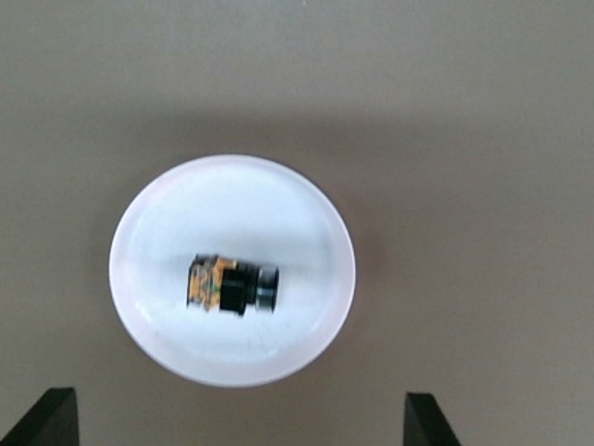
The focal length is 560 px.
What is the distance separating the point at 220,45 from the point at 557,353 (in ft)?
1.200

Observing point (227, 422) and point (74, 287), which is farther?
point (227, 422)

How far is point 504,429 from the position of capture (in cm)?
48.7

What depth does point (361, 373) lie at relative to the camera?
467mm

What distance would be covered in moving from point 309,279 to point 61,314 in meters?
0.201

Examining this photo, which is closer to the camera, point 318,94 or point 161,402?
point 318,94

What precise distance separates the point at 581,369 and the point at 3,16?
527mm

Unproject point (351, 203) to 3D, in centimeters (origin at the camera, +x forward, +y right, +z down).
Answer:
(42.6, 4.1, -1.5)

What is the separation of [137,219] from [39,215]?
0.077 metres

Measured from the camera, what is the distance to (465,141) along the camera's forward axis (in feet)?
1.363

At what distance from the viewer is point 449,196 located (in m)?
0.427

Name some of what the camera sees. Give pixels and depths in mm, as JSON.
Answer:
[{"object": "switch", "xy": [232, 285], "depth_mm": 407}]

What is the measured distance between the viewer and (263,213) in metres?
0.423

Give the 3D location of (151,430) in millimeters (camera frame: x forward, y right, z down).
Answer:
(476, -124, 177)

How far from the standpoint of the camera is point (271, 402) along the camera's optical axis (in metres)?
0.472

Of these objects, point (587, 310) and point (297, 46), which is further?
point (587, 310)

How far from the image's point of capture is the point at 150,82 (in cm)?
39.5

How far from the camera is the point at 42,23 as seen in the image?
0.380m
